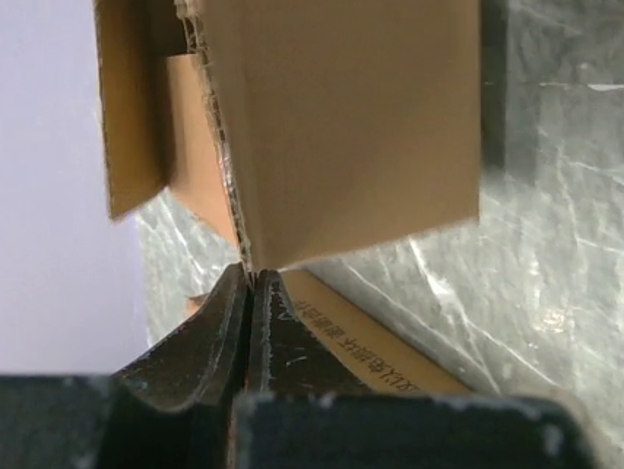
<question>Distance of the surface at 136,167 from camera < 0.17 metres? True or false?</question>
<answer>false</answer>
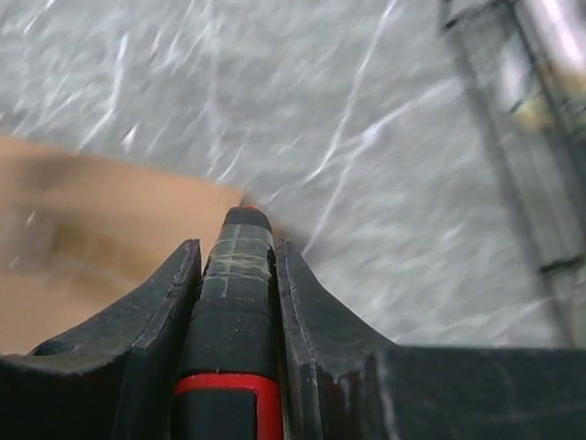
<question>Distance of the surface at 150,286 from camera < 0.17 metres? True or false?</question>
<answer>true</answer>
